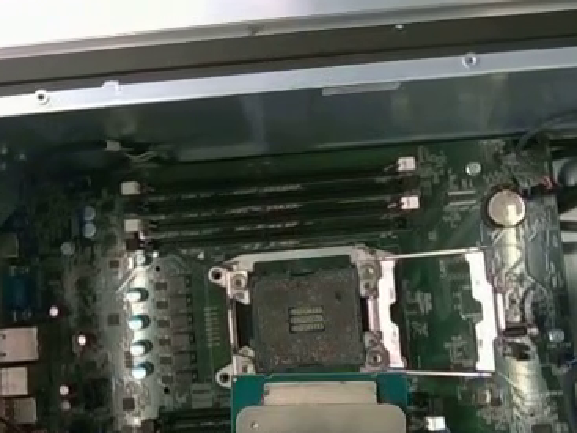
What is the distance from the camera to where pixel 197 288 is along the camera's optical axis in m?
0.342

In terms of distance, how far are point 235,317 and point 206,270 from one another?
30 millimetres

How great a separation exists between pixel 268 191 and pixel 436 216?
0.307 ft

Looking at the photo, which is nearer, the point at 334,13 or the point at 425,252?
the point at 425,252

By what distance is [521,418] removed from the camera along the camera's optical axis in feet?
1.096

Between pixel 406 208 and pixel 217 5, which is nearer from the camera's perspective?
pixel 406 208

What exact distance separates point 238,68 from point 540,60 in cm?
9.6

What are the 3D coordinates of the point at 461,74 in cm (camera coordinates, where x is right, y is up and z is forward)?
(5.6, 4.5, 20.1)

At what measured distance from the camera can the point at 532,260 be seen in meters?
0.341

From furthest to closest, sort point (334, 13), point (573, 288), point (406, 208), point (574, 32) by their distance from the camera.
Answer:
point (334, 13) > point (573, 288) > point (406, 208) > point (574, 32)

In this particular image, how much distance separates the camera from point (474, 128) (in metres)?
0.330

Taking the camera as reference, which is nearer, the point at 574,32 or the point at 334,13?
the point at 574,32

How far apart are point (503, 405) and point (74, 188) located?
0.864 ft

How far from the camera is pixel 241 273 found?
338 millimetres

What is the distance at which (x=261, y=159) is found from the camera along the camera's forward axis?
0.347m

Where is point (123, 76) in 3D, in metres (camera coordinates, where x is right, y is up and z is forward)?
(-0.053, 0.045, 0.200)

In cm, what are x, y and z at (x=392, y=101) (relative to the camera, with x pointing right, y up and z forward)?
(4.4, 4.8, 26.5)

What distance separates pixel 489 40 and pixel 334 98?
7.0 cm

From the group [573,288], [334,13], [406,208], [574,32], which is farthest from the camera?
[334,13]

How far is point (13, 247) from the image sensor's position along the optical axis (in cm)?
32.1

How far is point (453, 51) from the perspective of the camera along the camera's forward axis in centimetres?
20.0

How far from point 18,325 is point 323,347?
0.526 feet

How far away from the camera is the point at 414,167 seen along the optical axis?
331 millimetres
